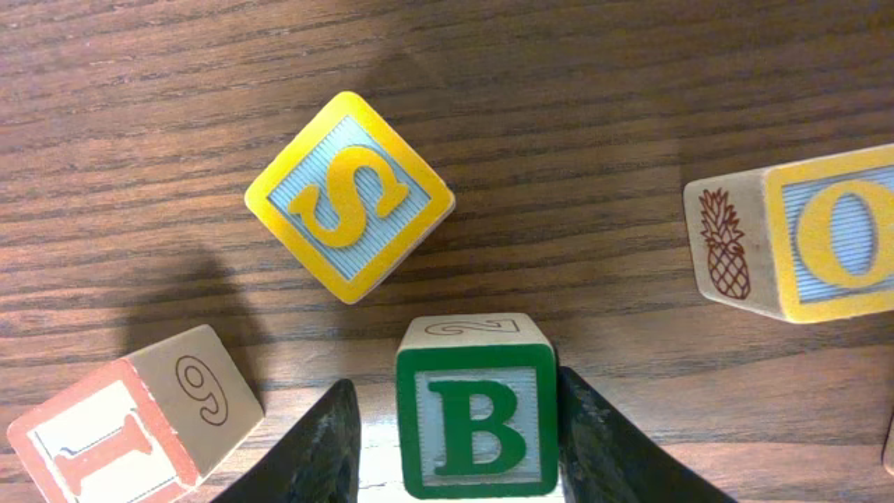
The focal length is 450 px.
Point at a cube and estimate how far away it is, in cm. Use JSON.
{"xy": [477, 358], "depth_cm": 8.3}
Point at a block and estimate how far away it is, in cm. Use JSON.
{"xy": [349, 196], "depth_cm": 8.3}
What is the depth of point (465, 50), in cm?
11.1
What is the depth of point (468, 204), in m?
0.113
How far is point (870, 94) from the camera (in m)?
0.108
